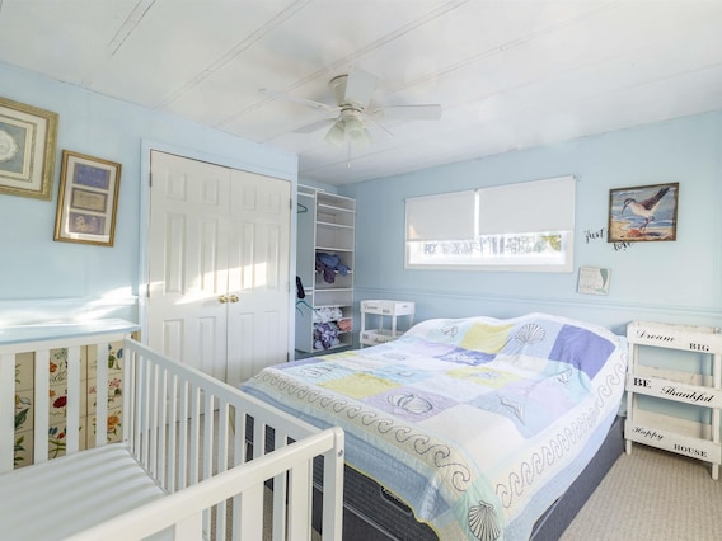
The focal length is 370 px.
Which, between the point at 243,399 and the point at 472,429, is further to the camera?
the point at 472,429

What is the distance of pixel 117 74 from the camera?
2.21 metres

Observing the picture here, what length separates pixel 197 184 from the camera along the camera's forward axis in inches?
117

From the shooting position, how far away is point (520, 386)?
1918 millimetres

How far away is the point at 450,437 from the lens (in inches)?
53.5

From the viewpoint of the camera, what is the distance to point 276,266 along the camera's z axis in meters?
3.47

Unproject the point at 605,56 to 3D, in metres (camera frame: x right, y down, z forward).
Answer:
(1.23, -1.08, 1.81)

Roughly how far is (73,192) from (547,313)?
3.50 metres

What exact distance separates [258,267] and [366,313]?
1.40m

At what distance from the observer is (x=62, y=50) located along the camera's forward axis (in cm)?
199

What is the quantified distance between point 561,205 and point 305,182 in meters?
2.82

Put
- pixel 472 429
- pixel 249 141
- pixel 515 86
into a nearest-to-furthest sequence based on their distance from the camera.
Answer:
pixel 472 429 → pixel 515 86 → pixel 249 141

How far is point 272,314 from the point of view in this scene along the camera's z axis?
344 cm

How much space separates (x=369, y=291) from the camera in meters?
4.44

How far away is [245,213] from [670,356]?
3.38 m

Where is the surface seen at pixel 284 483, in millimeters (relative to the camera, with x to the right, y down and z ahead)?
(-170, 475, 832)

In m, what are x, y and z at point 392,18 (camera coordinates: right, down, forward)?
(0.14, -1.10, 1.60)

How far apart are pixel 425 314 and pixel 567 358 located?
1733mm

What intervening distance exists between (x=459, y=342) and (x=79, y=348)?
234 cm

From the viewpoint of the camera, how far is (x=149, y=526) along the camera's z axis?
2.05 feet

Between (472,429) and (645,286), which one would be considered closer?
(472,429)

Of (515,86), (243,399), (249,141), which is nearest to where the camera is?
(243,399)

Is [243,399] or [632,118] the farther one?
[632,118]
